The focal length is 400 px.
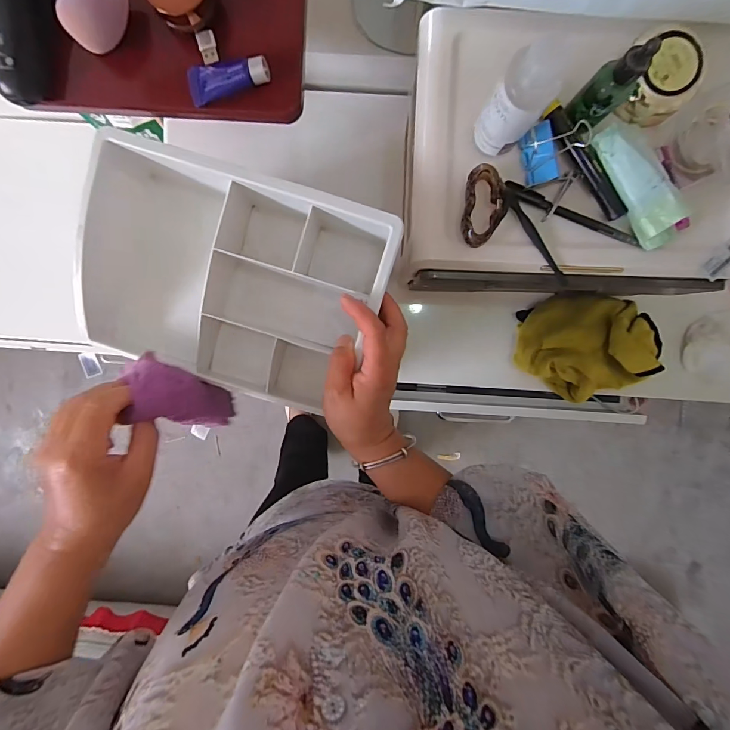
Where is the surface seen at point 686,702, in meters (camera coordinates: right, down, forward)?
(0.159, 0.167, 0.198)

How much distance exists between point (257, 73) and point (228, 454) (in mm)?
1253

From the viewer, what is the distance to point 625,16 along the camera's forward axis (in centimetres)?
34.3

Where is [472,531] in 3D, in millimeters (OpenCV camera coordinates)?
(93, 144, 347)

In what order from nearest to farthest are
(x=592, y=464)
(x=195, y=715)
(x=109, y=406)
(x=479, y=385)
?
(x=195, y=715)
(x=109, y=406)
(x=479, y=385)
(x=592, y=464)

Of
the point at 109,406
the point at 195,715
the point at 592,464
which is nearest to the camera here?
the point at 195,715

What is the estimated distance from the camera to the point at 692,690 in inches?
7.90

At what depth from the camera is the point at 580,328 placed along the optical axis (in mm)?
544

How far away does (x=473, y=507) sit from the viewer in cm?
35.7

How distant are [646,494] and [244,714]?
5.194ft

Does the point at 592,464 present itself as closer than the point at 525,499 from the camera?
No

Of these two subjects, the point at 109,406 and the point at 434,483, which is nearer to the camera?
the point at 109,406

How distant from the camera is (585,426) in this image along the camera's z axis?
1266 mm

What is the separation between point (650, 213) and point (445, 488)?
30.4 centimetres

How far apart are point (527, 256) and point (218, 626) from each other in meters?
0.394

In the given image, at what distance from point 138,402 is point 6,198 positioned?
0.824m

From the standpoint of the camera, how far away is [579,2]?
33.6cm

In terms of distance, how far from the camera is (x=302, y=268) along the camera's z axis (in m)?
0.414

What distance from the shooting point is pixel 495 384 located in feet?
2.052

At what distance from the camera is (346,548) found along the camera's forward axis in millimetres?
287

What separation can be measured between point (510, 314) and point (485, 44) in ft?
1.051

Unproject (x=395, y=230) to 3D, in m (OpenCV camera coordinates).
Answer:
(0.026, -0.115, 0.341)

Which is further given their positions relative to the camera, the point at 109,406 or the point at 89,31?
the point at 89,31
